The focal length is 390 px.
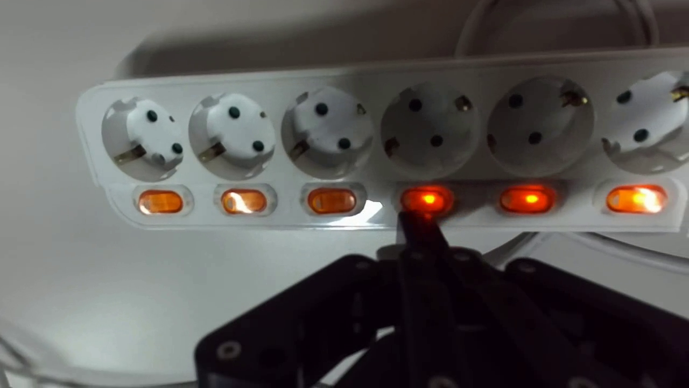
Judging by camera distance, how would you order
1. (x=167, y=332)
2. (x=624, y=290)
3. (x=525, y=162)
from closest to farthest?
(x=525, y=162) < (x=624, y=290) < (x=167, y=332)

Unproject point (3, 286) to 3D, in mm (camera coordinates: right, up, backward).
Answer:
(-231, -61, -266)

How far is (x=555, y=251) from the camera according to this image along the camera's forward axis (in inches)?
8.70

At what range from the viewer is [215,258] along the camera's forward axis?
0.804ft

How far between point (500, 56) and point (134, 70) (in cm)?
17.9

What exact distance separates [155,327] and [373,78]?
227 mm

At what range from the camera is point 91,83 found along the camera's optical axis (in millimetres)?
211

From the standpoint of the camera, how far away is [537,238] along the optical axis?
0.705ft

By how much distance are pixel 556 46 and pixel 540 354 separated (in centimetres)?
16.0

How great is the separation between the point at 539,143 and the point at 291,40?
0.126 metres

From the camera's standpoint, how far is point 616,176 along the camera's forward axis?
6.23 inches

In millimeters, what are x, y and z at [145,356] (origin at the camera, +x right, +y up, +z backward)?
(-143, -114, -280)

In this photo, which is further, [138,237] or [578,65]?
[138,237]

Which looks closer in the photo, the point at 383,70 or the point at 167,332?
the point at 383,70

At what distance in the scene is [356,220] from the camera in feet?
0.600

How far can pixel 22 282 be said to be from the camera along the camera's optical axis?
26.3 centimetres

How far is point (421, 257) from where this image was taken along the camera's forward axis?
127 millimetres

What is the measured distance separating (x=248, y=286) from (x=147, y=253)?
2.59 inches

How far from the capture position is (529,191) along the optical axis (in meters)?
0.165

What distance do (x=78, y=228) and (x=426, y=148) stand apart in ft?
0.709

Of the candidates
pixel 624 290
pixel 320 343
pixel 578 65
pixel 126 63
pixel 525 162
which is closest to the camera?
pixel 320 343

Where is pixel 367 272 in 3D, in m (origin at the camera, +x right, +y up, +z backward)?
(0.006, -0.023, -0.117)

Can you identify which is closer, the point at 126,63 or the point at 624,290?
the point at 126,63
